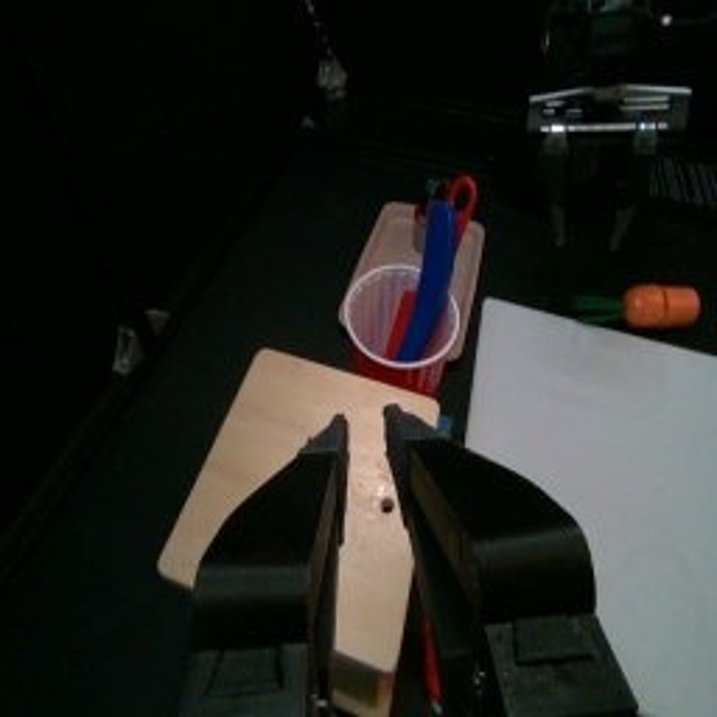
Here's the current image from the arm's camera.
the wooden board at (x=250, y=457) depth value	30.9 centimeters
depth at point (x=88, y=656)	35.3 centimeters
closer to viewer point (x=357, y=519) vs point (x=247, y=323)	Point (x=357, y=519)
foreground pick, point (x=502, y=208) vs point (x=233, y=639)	Point (x=233, y=639)
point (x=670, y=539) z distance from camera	38.5 centimeters
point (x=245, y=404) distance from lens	33.5 centimeters
